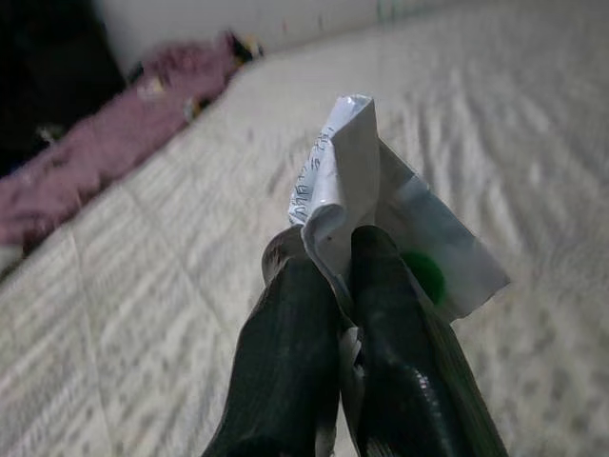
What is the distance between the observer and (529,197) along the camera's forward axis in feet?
1.090

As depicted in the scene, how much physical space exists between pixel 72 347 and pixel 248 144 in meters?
0.408

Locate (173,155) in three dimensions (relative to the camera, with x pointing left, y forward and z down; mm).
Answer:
(243, 724, -129)

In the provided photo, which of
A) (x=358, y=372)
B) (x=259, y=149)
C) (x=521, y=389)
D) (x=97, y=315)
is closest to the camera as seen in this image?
(x=358, y=372)

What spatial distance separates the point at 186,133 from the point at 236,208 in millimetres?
425

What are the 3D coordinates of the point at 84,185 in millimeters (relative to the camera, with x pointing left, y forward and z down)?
(369, 652, -67)

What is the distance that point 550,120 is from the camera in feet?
1.412

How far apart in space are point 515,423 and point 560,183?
9.09 inches

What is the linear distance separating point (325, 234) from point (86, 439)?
0.903 feet

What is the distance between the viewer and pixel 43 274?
477mm

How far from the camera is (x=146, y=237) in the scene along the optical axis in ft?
1.566

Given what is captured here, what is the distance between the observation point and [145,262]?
1.399 ft

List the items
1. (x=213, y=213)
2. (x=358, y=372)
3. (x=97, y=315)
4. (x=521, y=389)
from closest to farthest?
(x=358, y=372) → (x=521, y=389) → (x=97, y=315) → (x=213, y=213)

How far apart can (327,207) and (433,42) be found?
36.60 inches

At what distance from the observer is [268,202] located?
0.457 meters

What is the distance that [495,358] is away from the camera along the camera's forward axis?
0.221m

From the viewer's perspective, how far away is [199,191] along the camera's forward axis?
0.547 m

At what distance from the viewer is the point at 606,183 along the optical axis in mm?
320

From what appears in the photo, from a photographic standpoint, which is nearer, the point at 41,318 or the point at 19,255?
the point at 41,318

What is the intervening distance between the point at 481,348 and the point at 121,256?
1.295 ft

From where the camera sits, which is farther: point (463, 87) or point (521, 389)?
point (463, 87)

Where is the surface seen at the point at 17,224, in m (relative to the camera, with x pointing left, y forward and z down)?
(0.404, 0.548, -0.001)

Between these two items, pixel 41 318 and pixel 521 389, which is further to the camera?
pixel 41 318
